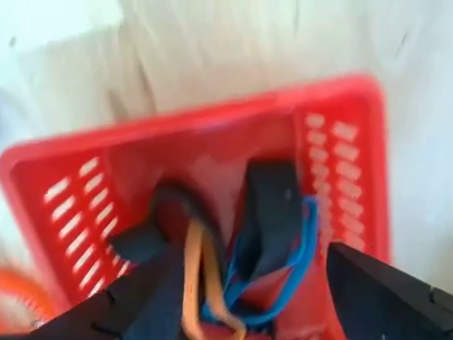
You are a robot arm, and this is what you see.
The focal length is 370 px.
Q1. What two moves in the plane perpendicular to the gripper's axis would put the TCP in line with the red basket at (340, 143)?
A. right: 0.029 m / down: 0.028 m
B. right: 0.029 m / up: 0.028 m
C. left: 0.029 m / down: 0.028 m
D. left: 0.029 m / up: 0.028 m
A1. B

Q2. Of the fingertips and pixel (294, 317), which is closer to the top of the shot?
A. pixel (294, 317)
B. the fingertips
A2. B

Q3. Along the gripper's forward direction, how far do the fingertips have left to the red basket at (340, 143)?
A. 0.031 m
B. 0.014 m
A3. A

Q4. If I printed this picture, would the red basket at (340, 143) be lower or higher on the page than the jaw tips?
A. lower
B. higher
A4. B

